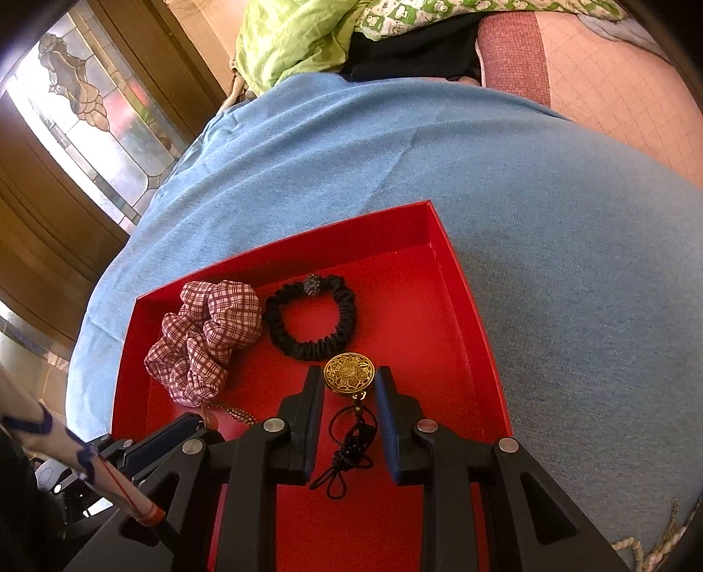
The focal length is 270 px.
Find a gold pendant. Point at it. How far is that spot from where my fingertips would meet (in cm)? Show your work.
Where the fingertips would meet: pixel (349, 377), depth ≈ 12.9 cm
Gold pendant: pixel (350, 372), depth ≈ 12.3 cm
Forward = object depth - fingertip depth = 12.3 - 12.9 = -0.6 cm
Right of the fingertips ≈ 0.0 cm
Down from the fingertips ≈ -0.4 cm
Straight-line distance = √(forward² + right² + down²) = √((-0.6)² + 0.0² + (-0.4)²) = 0.7 cm
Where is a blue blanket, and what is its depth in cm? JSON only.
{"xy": [552, 283], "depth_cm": 12.7}
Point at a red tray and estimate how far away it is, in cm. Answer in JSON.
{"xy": [418, 324], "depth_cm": 13.9}
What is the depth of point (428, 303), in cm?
14.4
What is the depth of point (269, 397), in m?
0.141
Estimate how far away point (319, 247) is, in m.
0.160
